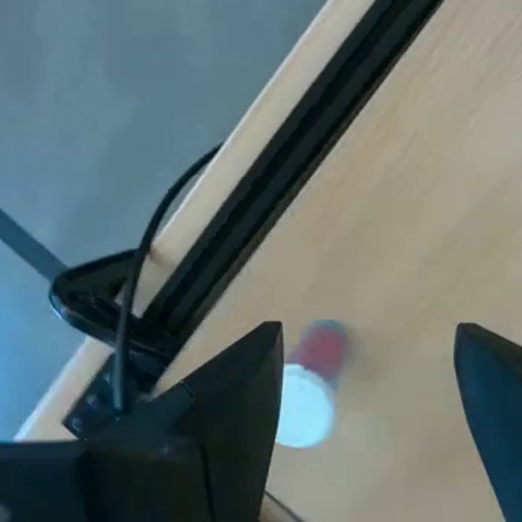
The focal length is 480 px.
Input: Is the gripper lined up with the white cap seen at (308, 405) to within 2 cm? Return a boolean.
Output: False
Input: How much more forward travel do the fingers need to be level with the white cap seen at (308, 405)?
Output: 3.5 cm
